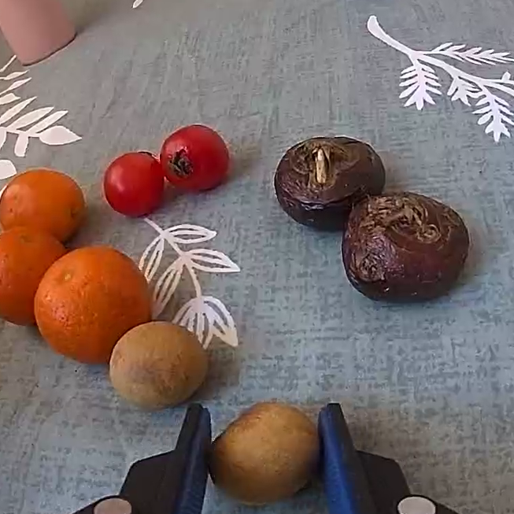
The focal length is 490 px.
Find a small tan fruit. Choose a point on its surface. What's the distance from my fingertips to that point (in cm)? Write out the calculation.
Where the fingertips would meet: at (263, 433), depth ≈ 12.9 cm
Small tan fruit: at (263, 459), depth ≈ 10.6 cm
Ahead = object depth − fingertip depth = 10.6 − 12.9 = -2.3 cm
Right of the fingertips ≈ 0.0 cm
Down from the fingertips ≈ 0.0 cm
Distance = √(ahead² + right² + down²) = √((-2.3)² + 0.0² + 0.0²) = 2.3 cm
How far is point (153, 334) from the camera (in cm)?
13.5
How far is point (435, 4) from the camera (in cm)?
25.9
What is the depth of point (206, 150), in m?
0.187
